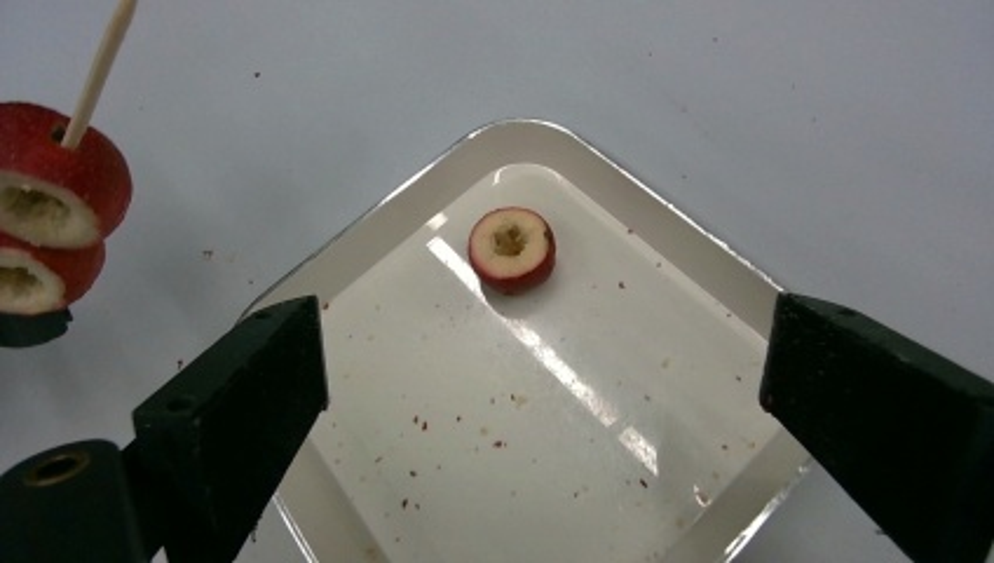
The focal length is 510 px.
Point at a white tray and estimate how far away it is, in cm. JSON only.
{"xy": [547, 430], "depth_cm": 15.7}
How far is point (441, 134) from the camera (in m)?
0.219
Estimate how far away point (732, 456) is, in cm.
14.7
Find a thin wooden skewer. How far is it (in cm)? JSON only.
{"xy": [80, 123], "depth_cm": 10.9}
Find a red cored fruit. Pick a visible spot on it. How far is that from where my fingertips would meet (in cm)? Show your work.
Where the fingertips would meet: pixel (536, 310), depth ≈ 11.2 cm
Red cored fruit: pixel (512, 240), depth ≈ 17.3 cm
Ahead = object depth - fingertip depth = 17.3 - 11.2 = 6.1 cm
Right of the fingertips ≈ -0.3 cm
Down from the fingertips ≈ -2.0 cm
Total distance = √(ahead² + right² + down²) = √(6.1² + (-0.3)² + (-2.0)²) = 6.4 cm
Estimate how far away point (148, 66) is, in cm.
26.9
